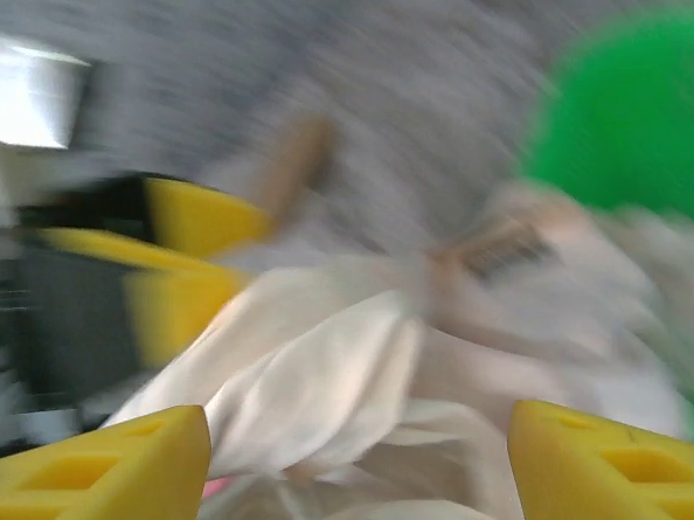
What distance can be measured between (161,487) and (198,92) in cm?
61.4

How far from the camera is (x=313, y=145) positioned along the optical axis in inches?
20.25

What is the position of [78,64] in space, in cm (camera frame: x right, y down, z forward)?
(-10.5, -7.7, 17.8)

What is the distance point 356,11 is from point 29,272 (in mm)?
606

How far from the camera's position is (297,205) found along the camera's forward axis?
1.678ft

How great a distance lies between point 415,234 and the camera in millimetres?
441

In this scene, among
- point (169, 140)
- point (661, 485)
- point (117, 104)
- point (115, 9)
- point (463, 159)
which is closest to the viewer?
point (661, 485)

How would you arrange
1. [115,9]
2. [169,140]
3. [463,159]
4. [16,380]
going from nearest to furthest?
[16,380]
[463,159]
[115,9]
[169,140]

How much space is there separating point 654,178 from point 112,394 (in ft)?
1.29

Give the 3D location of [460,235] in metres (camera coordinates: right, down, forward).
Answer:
(0.105, -0.023, 0.417)

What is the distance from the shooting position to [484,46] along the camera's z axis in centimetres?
49.3

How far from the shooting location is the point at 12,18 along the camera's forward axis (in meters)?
0.45

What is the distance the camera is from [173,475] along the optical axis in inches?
3.14

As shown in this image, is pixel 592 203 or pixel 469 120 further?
pixel 469 120

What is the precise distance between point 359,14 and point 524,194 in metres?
0.45

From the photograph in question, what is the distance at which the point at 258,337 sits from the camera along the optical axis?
15.9 cm

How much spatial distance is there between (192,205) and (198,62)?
40.9 centimetres

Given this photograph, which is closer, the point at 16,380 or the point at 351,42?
the point at 16,380

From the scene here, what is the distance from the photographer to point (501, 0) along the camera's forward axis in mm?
508

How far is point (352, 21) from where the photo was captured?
0.62 meters

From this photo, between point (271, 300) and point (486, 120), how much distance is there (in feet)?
1.21

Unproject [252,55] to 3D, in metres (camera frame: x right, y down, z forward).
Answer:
(-0.129, -0.281, 0.622)

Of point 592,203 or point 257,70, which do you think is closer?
point 592,203
